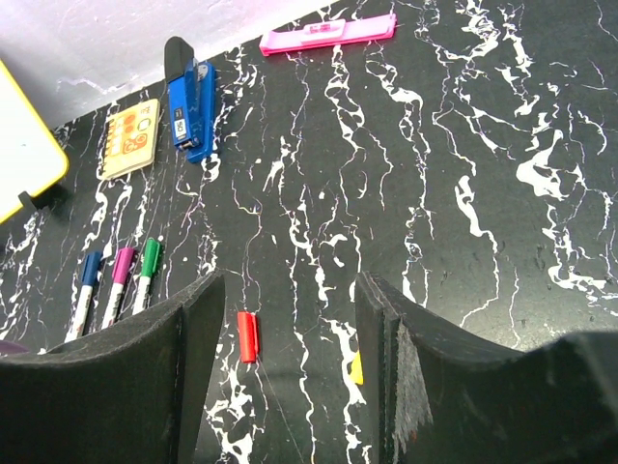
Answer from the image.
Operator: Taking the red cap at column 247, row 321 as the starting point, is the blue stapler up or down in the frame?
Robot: up
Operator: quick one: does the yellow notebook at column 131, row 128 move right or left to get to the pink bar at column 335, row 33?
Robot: right
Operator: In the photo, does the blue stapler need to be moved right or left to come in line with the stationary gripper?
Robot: right
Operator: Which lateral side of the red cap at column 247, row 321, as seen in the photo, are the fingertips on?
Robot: right
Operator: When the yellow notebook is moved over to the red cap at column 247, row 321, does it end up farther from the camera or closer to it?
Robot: closer
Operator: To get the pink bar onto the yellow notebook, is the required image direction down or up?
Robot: down
